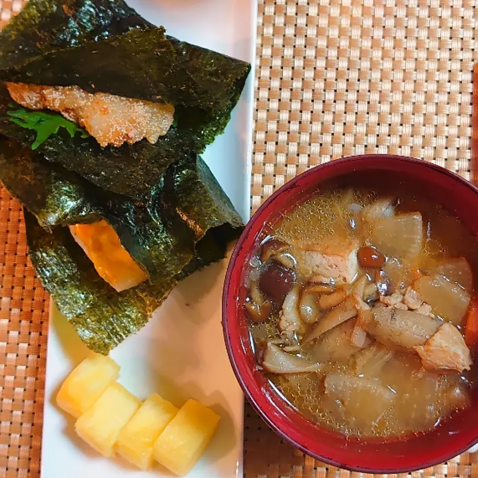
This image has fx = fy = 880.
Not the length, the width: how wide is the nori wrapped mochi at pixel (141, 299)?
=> ~9.1 centimeters.
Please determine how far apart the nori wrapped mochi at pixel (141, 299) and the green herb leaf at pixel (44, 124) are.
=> ~9.0 centimeters.
